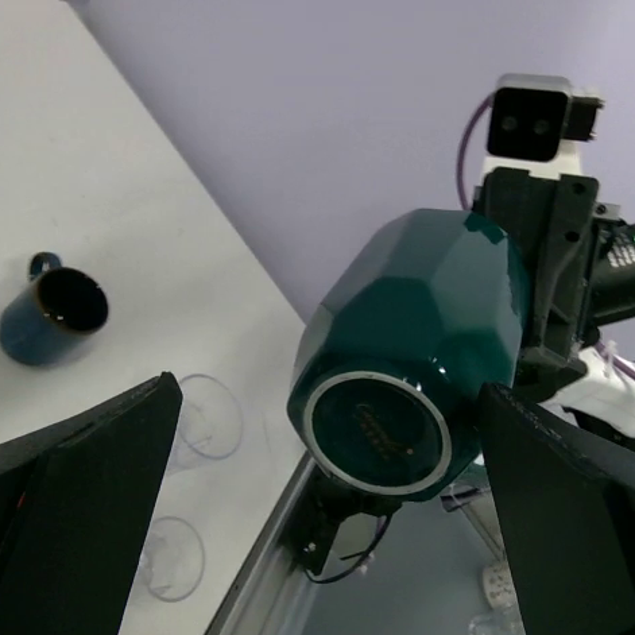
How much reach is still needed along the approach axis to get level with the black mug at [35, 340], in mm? 180
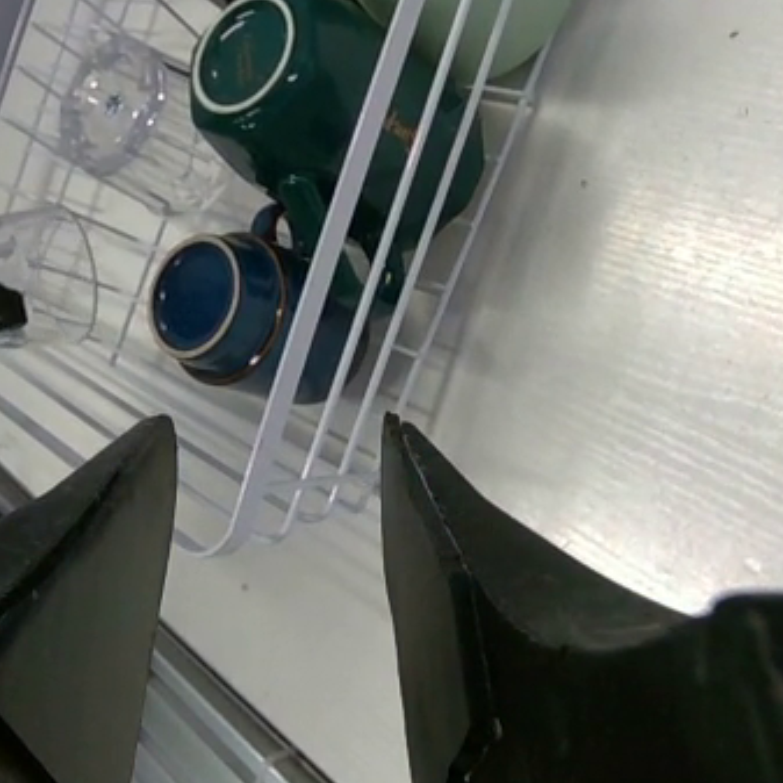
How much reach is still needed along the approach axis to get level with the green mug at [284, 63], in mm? 190
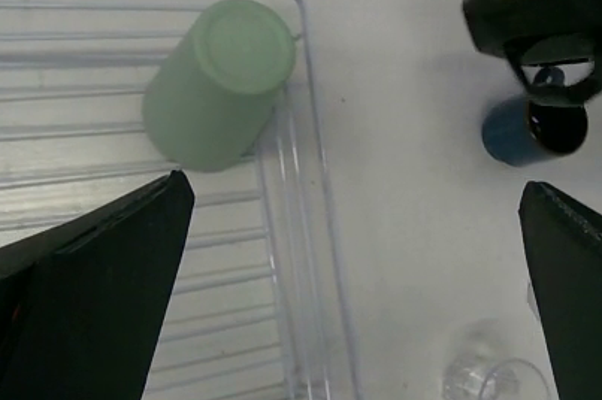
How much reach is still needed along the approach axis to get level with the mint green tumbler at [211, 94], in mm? 139
